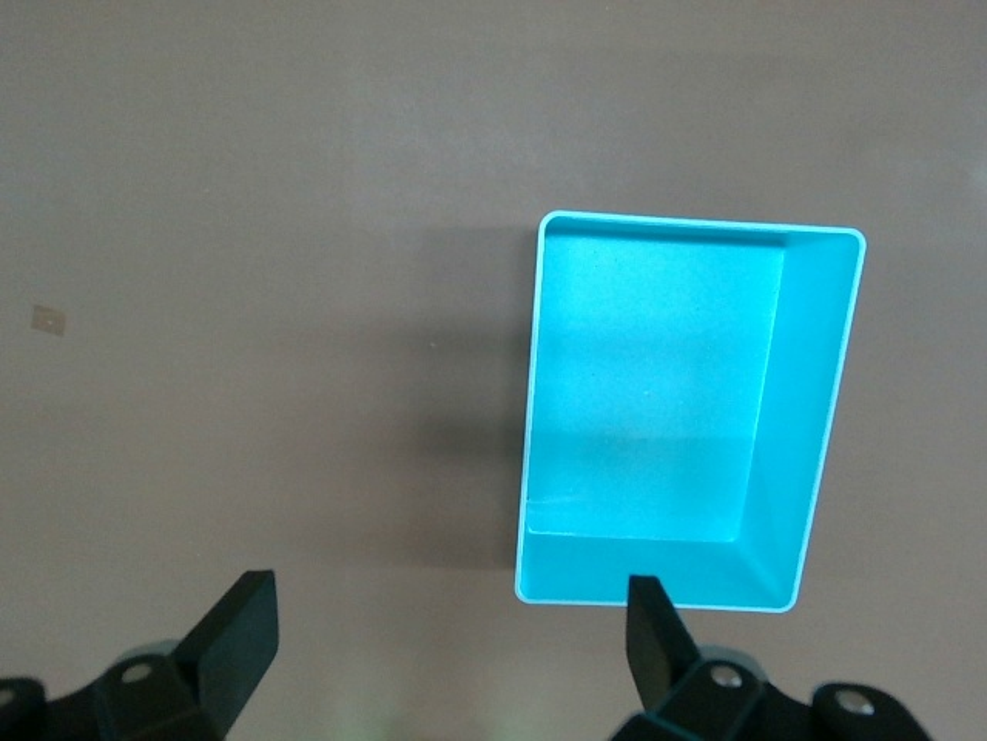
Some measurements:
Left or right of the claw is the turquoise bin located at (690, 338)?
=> right
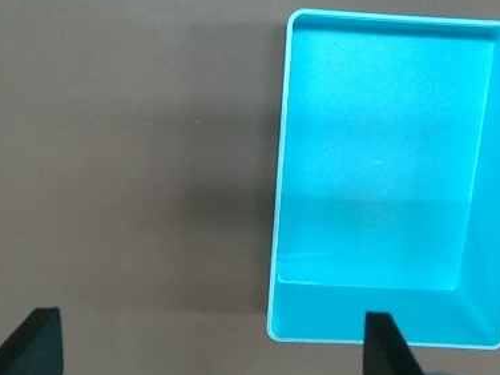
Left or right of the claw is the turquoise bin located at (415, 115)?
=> right
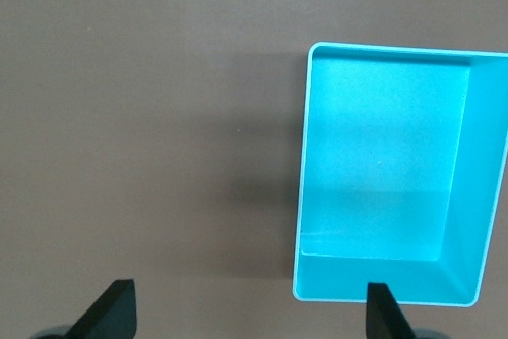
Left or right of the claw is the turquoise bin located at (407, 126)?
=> right
